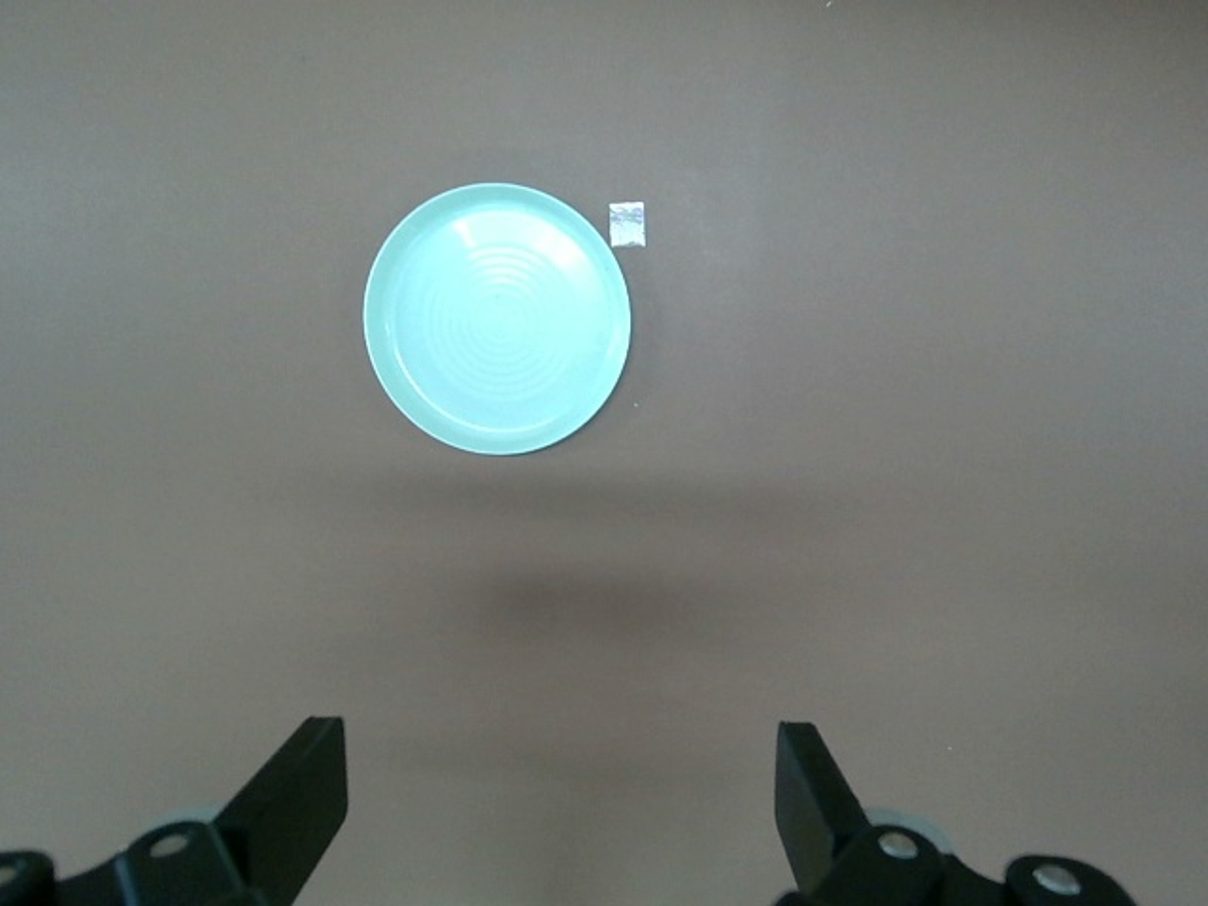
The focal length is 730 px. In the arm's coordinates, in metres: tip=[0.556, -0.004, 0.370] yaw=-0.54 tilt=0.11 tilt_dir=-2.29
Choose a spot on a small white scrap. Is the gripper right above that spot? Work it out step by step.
Small white scrap: pixel (627, 223)
Spot straight below the gripper: (605, 447)
Offset right in the picture ≈ 0.019 m
Offset up in the picture ≈ 0.157 m
Picture right, in the arm's axes = (cos(yaw), sin(yaw)) = (cos(-0.54), sin(-0.54)) = (0.858, -0.514)
Picture up, in the arm's axes = (-sin(yaw), cos(yaw)) = (0.514, 0.858)
Move = offset right × picture right + offset up × picture up = 0.019 × (0.858, -0.514) + 0.157 × (0.514, 0.858) = (0.097, 0.125) m
New position = tip + move = (0.556, -0.004) + (0.097, 0.125) = (0.653, 0.121) m
Distance to move = √(0.097² + 0.125²) = 0.158 m
Lined up (within 0.02 m)? 0.158 ≥ 0.02, so no
